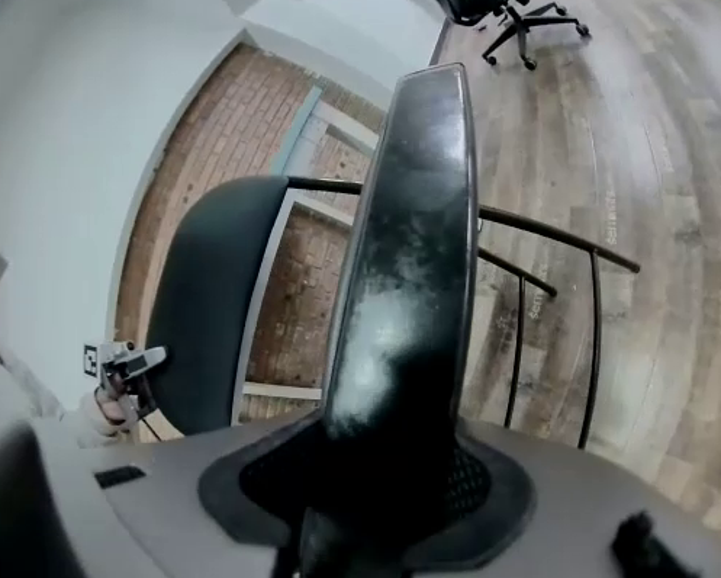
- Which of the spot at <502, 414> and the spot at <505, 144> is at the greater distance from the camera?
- The spot at <505, 144> is farther.
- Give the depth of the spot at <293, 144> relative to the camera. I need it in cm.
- Around 46.8 centimetres.
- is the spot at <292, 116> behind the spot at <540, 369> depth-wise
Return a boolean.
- True
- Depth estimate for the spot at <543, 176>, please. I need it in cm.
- Somewhere near 63.5 centimetres.
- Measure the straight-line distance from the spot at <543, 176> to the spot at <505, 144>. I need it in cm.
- Close to 31.8 centimetres.
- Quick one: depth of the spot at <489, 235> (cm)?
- Somewhere near 80.5 centimetres.
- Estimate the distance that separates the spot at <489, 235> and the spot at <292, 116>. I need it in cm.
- That's roughly 137.4 centimetres.
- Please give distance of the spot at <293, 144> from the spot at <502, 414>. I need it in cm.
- Around 94.9 centimetres, point to point.
